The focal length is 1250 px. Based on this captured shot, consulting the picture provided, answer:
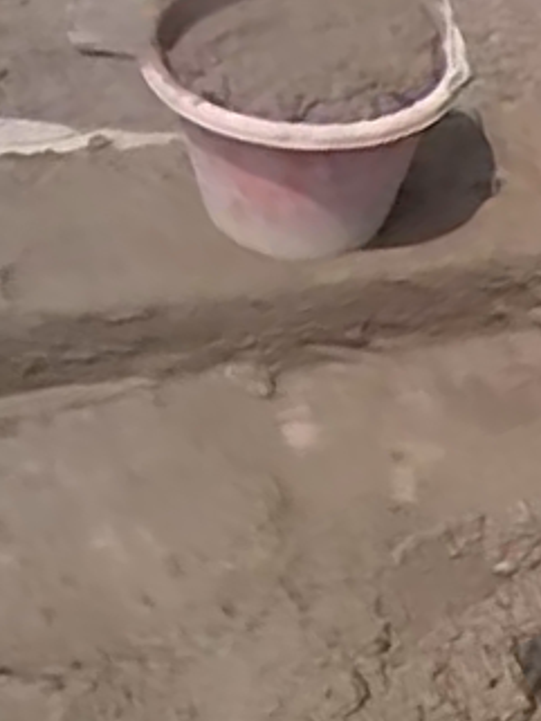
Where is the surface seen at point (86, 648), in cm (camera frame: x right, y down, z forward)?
(-13.6, 21.2, 91.7)

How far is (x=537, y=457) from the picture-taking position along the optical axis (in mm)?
1041

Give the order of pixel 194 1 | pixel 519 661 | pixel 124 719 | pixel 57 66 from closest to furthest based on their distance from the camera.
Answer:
pixel 519 661
pixel 124 719
pixel 194 1
pixel 57 66

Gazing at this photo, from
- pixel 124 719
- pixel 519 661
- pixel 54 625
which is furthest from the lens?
pixel 54 625

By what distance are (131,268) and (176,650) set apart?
0.324 m

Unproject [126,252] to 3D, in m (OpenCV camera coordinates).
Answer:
(-0.117, -0.086, 1.061)

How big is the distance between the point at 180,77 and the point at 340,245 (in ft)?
0.596

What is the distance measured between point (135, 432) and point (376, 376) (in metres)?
0.217

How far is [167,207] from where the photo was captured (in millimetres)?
1099

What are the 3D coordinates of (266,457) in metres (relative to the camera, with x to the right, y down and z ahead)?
(-0.004, 0.081, 1.044)

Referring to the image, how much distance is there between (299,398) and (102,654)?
305 millimetres

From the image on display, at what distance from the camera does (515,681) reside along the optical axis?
18.57 inches

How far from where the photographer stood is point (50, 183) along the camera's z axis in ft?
3.643

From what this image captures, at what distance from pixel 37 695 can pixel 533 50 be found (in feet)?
2.881

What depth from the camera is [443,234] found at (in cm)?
107.3

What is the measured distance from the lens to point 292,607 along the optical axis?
33.86 inches

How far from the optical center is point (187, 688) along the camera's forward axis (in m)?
0.848

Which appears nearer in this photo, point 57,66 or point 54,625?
point 54,625

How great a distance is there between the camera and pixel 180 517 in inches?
39.21

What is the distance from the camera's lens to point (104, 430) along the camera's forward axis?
105.1 cm

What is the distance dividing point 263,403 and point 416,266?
0.174 meters

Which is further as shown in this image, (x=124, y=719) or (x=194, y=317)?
(x=194, y=317)

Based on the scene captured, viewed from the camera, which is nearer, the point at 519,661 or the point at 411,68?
the point at 519,661
